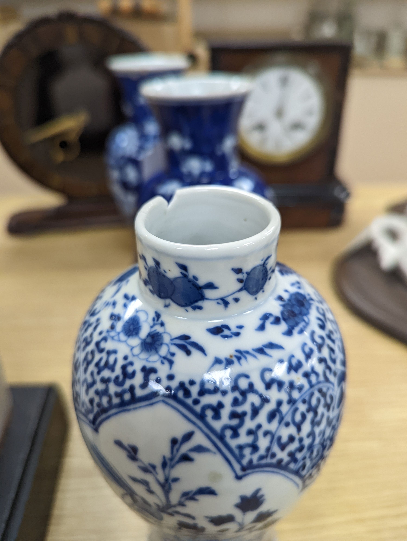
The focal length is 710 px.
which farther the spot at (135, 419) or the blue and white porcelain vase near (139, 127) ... The blue and white porcelain vase near (139, 127).
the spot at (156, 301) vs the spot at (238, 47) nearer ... The spot at (156, 301).
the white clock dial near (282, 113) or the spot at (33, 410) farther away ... The white clock dial near (282, 113).
